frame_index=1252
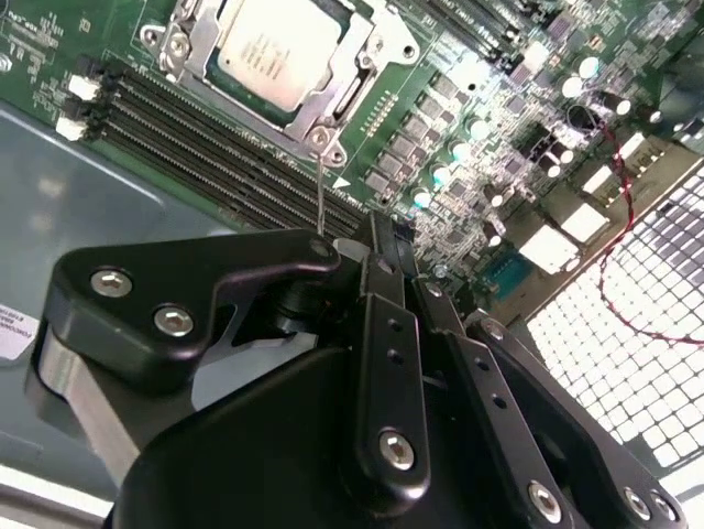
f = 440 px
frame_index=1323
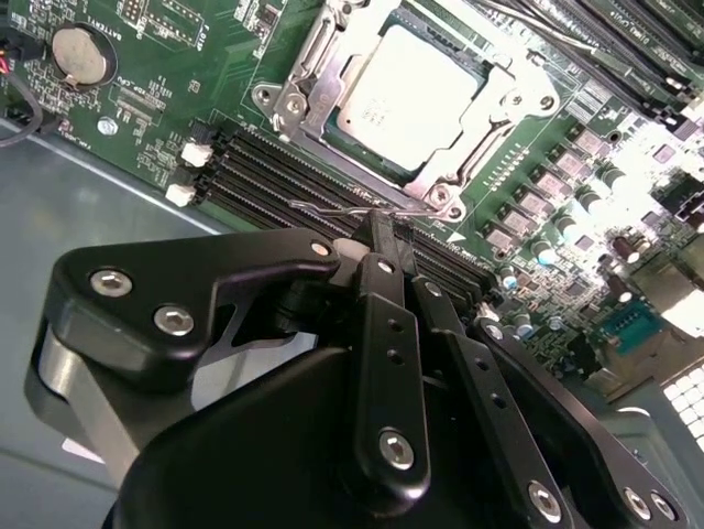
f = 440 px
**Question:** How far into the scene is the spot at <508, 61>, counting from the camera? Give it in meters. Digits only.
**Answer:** 0.158

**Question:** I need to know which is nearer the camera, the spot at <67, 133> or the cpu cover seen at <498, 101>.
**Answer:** cpu cover seen at <498, 101>

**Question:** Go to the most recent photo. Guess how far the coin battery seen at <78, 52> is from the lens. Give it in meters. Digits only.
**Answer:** 0.162

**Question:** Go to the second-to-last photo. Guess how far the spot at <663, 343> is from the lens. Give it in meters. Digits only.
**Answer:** 0.150

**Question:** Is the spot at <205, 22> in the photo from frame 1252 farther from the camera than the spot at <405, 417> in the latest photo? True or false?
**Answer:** True

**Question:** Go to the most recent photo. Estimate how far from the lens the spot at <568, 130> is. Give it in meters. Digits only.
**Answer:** 0.171

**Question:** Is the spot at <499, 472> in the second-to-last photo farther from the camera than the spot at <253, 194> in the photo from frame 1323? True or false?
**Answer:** False

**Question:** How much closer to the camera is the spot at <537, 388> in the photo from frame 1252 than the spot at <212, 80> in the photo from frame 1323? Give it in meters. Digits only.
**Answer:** 0.068

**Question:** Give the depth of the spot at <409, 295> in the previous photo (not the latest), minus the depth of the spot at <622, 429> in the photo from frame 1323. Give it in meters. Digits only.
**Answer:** -0.061

